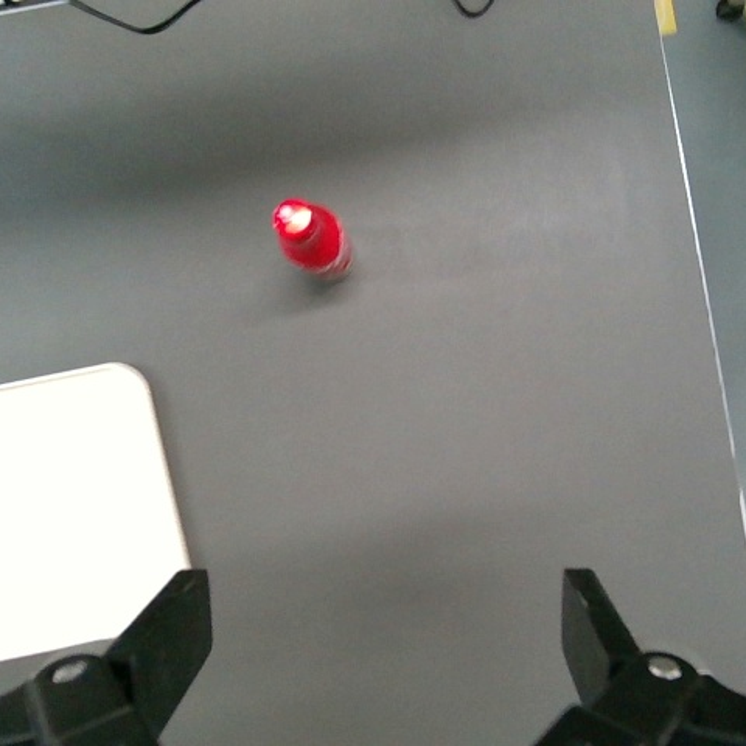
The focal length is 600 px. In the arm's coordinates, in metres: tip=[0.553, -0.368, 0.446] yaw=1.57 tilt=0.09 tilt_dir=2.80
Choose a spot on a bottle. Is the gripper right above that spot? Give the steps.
Bottle: pixel (311, 238)
Where the gripper would land: (397, 407)
Offset right in the image: about -0.056 m
Offset up in the image: about 0.138 m
Image right, in the arm's axes = (cos(yaw), sin(yaw)) = (cos(1.57), sin(1.57)) = (0.001, 1.000)
Image up, in the arm's axes = (-sin(yaw), cos(yaw)) = (-1.000, 0.001)
Move = offset right * image right + offset up * image up = -0.056 * (0.001, 1.000) + 0.138 * (-1.000, 0.001) = (-0.138, -0.056) m
Goal = tip + move = (0.553, -0.368) + (-0.138, -0.056) = (0.415, -0.424) m
Distance to move = sqrt((-0.138)^2 + (-0.056)^2) = 0.149 m
Lined up (within 0.02 m)? 0.149 >= 0.02, so no
